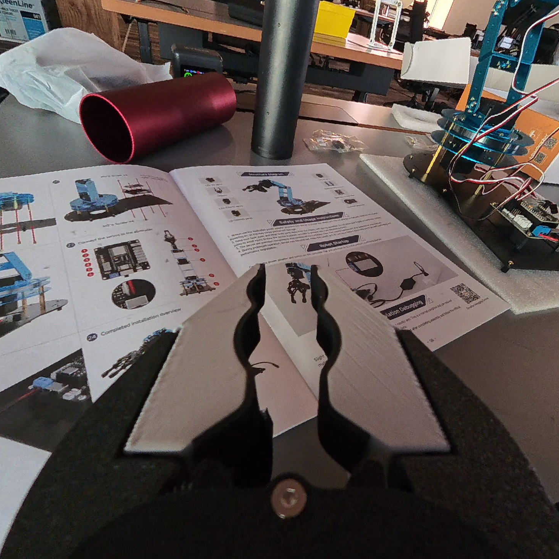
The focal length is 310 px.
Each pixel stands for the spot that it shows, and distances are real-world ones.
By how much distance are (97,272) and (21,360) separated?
0.221 feet

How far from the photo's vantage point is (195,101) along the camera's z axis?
1.237 ft

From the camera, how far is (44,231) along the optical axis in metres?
0.231

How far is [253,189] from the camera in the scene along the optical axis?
335 millimetres

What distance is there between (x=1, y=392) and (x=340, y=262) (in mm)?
231

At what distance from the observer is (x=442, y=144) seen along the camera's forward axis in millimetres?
404

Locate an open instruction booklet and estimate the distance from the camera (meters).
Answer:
(148, 248), 0.231 meters

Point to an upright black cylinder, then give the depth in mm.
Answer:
[283,56], 340 mm

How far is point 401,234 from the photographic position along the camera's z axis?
0.326 m

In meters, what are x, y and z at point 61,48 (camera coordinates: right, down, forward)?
(-0.235, -0.249, 0.364)

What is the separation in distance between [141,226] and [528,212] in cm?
38.5

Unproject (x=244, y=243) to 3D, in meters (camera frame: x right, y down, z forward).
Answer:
(-0.028, -0.029, 0.263)

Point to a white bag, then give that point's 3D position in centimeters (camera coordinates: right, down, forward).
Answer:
[60,65], at (-22.7, -22.2, 34.9)

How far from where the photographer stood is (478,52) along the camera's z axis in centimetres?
323.3

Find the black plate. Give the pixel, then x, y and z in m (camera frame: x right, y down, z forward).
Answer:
(538, 248), at (0.286, -0.033, 0.329)

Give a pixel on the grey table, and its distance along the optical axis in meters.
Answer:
(522,388), 0.200 meters

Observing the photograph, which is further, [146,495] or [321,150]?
[321,150]

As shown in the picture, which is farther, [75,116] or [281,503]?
[75,116]

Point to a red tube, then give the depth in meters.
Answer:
(160,113), 0.330 meters

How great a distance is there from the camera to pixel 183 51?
1.633 feet

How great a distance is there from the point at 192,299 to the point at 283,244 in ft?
0.331

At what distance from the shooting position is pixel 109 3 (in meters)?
0.984

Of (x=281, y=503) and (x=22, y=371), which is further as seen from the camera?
(x=22, y=371)
